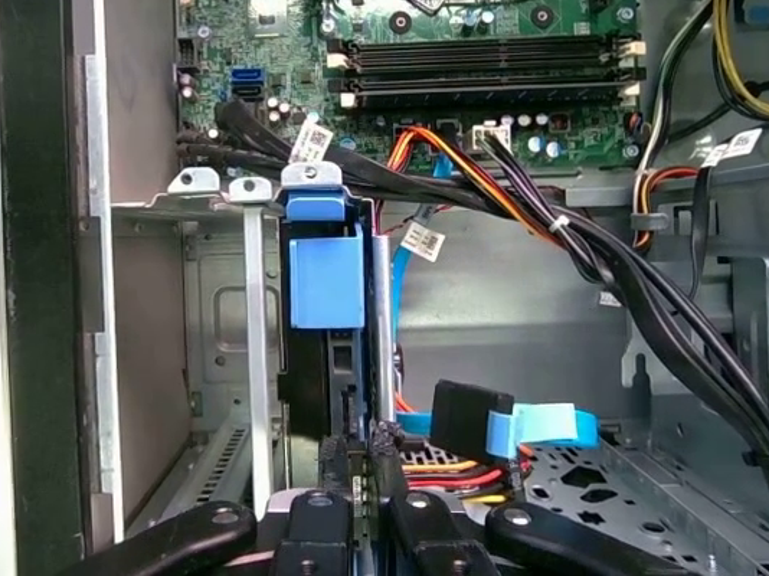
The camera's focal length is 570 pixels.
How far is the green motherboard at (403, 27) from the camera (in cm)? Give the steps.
True size ≈ 24.2 cm
Opposite edges: (179, 27), (635, 27)
Size in pixels = 635 - 179 = 456 px
Distance from the camera = focal length · true size / size in pixels = 570 · 24.2 / 456 = 30.2 cm
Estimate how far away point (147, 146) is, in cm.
24.3
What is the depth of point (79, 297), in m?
0.152
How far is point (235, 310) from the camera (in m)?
0.318
